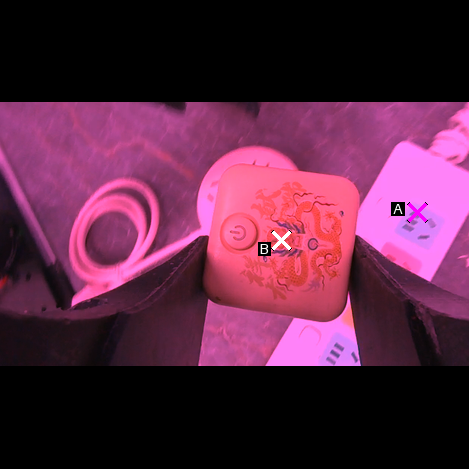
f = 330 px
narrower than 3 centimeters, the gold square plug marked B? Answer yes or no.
no
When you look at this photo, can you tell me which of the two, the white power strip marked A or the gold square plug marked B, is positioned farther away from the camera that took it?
The white power strip is more distant.
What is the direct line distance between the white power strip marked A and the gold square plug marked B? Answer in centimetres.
Looks like 18.9 centimeters.
